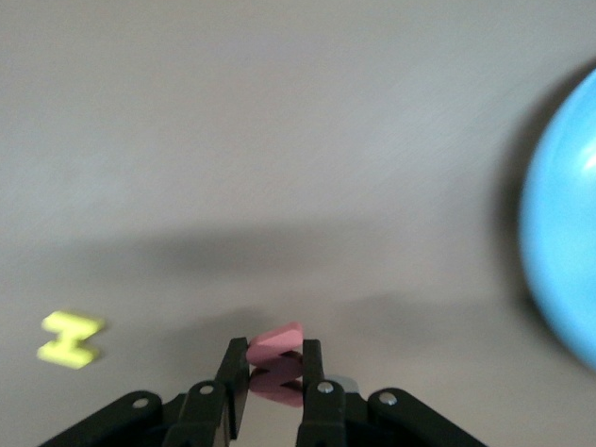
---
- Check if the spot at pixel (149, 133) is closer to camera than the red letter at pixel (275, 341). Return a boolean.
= False
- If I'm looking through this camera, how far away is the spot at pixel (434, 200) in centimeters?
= 21.2
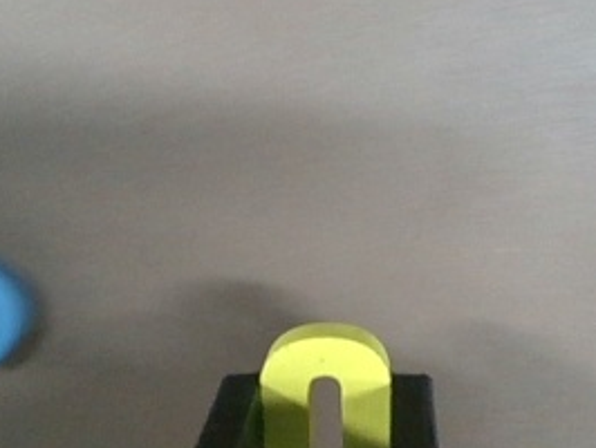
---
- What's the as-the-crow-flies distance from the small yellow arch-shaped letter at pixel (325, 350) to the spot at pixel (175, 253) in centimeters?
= 7.2
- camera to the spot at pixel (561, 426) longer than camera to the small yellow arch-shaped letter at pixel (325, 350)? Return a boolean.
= True
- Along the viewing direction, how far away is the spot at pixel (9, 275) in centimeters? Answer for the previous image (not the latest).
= 23.8
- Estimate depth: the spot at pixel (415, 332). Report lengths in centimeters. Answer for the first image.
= 22.0
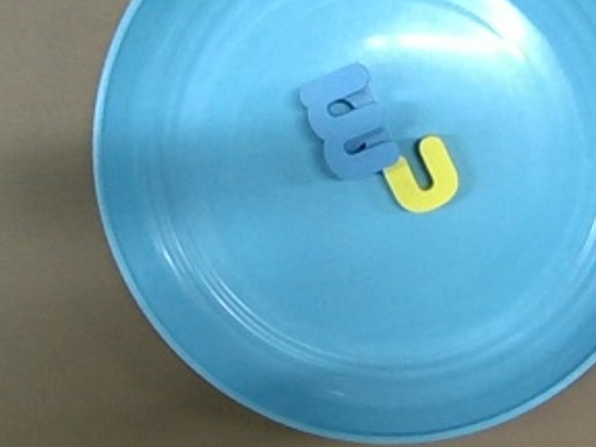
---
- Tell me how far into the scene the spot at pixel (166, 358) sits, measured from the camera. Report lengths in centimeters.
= 31.6
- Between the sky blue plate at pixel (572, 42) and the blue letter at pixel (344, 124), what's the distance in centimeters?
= 8.3
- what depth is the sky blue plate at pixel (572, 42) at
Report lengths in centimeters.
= 26.5
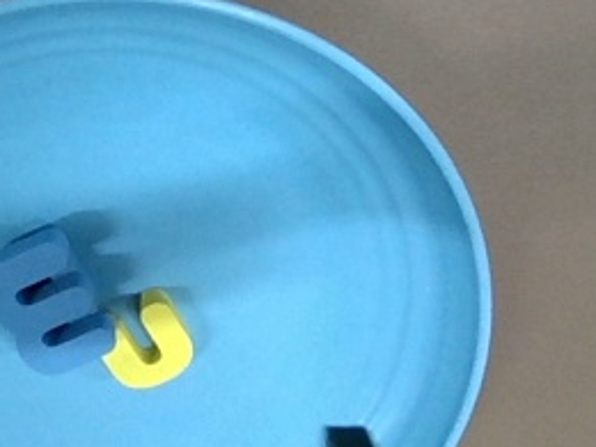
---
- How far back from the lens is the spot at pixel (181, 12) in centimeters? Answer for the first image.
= 21.5
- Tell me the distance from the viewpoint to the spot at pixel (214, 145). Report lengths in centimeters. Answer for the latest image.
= 22.5
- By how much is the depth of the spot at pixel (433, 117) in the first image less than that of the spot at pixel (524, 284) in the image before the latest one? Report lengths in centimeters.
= 7.6
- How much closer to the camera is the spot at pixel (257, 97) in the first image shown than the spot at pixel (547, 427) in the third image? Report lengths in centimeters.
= 8.8
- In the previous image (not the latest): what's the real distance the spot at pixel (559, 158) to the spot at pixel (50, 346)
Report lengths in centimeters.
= 20.3
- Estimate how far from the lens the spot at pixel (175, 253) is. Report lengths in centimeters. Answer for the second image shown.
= 21.3
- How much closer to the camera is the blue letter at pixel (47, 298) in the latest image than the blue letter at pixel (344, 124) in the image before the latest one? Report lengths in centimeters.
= 5.3
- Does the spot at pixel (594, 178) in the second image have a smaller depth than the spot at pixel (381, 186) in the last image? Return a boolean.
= True
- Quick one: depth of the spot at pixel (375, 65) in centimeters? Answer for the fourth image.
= 23.2
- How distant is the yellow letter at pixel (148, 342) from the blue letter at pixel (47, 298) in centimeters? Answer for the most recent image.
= 3.6
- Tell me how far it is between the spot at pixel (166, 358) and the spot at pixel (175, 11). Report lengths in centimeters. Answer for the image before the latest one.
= 12.9
